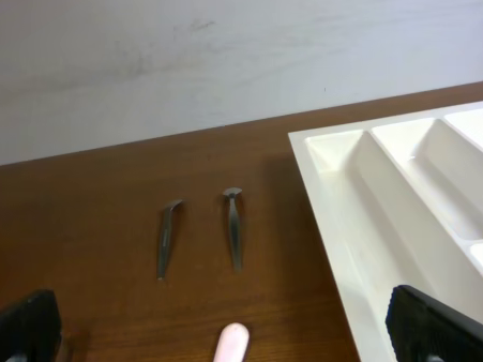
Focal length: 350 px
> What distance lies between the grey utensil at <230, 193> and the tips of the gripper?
33.6 centimetres
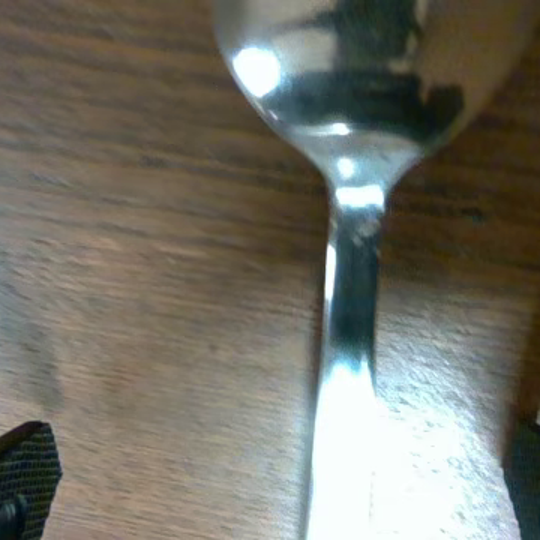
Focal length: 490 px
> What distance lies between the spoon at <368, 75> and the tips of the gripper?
6.9 centimetres
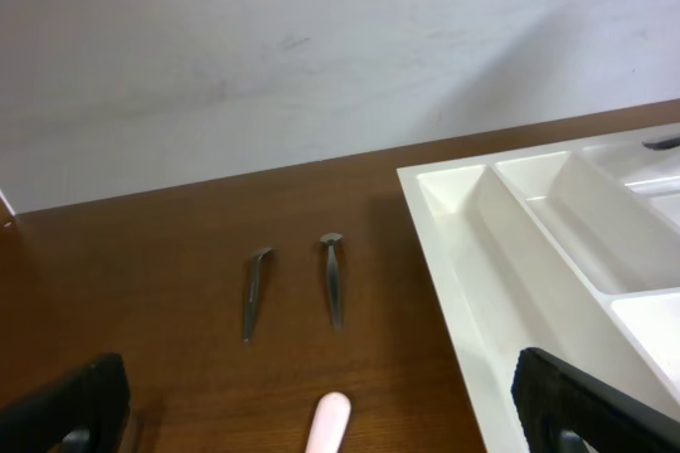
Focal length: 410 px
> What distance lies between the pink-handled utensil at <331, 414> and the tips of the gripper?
18.2 centimetres
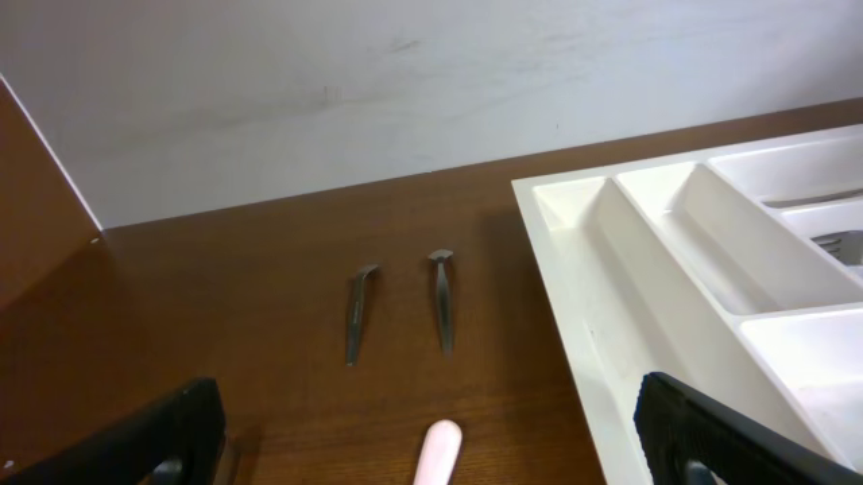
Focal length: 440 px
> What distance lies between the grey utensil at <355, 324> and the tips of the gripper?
28.5 centimetres
